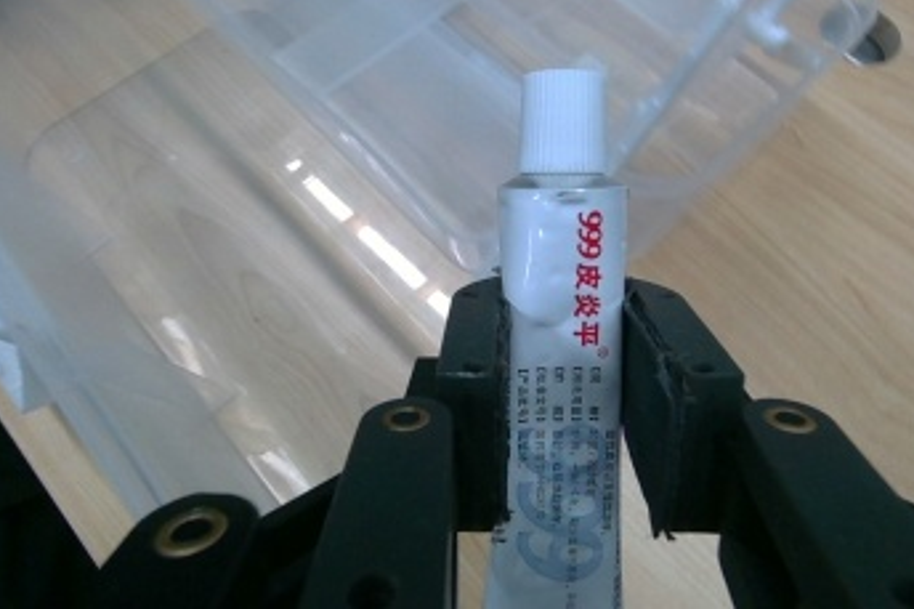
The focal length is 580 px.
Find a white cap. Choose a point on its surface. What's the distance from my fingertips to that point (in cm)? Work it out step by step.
Where the fingertips would meet: at (557, 323), depth ≈ 11.2 cm
White cap: at (561, 97), depth ≈ 9.5 cm
Forward = object depth - fingertip depth = 9.5 - 11.2 = -1.7 cm
Right of the fingertips ≈ -0.1 cm
Down from the fingertips ≈ -3.8 cm
Total distance = √(forward² + right² + down²) = √((-1.7)² + (-0.1)² + (-3.8)²) = 4.2 cm
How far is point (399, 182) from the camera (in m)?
0.33
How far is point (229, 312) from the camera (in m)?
0.30
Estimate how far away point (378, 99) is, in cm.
35.1
